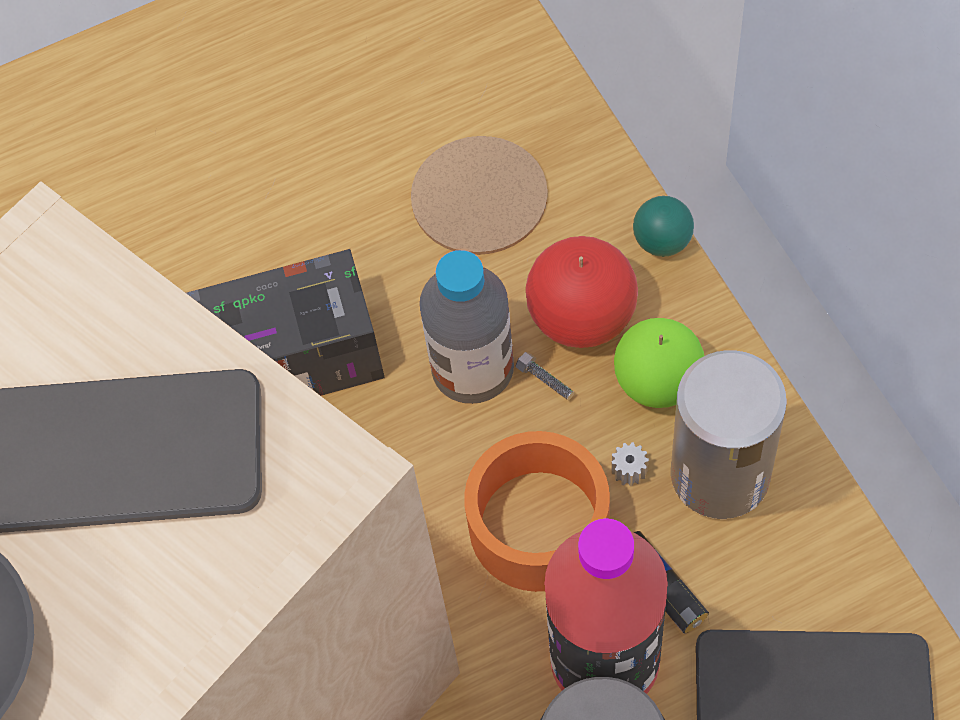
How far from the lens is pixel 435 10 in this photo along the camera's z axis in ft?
4.578

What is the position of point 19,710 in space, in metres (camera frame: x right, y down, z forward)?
(-0.208, 0.159, 0.818)

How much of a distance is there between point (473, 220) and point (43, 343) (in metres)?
0.461

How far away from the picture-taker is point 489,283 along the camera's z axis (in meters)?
1.155

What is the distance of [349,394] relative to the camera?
4.096ft

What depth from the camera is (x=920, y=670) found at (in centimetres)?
112.8

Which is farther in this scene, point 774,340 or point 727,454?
point 774,340

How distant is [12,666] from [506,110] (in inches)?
26.26

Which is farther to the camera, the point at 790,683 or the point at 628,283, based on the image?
the point at 628,283

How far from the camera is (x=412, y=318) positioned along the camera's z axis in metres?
1.273

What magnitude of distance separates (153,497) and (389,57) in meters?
0.608

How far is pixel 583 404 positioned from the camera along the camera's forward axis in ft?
4.050

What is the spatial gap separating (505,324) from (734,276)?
90.3cm

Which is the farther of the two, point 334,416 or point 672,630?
point 672,630

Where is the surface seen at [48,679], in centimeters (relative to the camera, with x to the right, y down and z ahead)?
(-19.7, 14.6, 82.4)

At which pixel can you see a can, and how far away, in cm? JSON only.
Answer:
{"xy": [726, 433], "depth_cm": 108.5}

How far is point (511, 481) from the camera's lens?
3.975 feet

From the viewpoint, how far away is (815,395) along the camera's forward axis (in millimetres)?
1960
